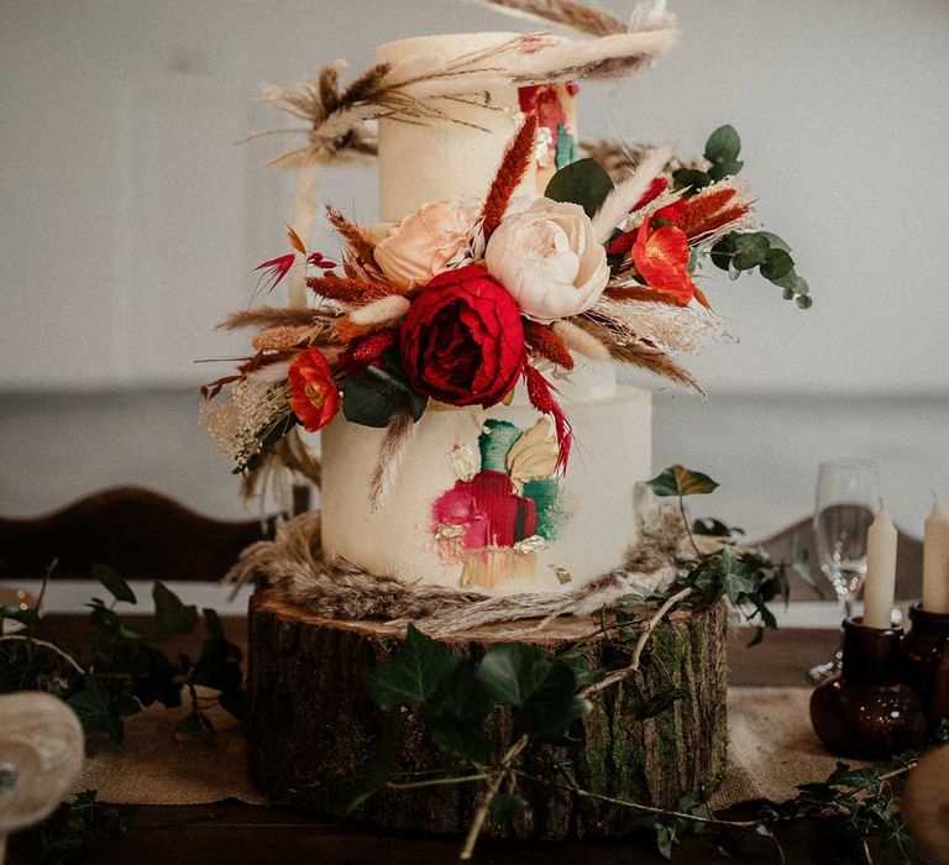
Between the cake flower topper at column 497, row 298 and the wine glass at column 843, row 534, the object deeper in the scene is the wine glass.
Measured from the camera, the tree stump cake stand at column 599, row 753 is 124 cm away.
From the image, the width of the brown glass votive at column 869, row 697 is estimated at 8 cm.
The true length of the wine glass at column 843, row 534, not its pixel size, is 20 cm.
